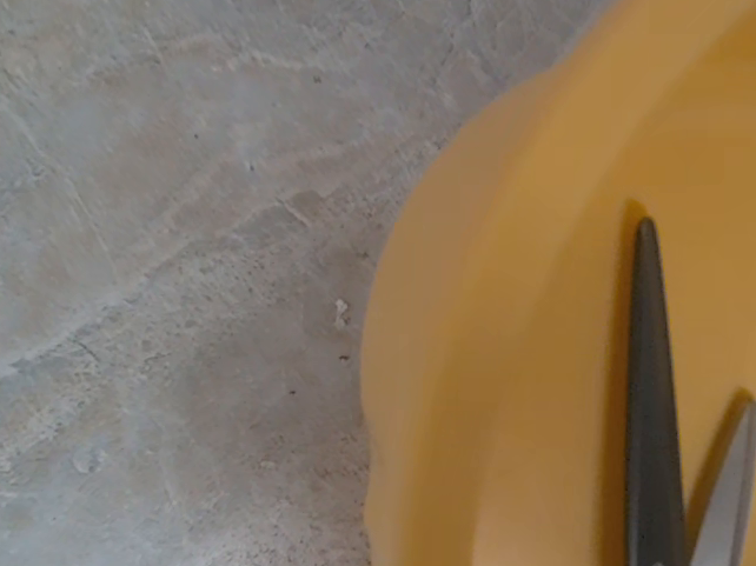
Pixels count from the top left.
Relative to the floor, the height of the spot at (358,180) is 0.0 centimetres.
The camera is 15.4 centimetres above the floor.
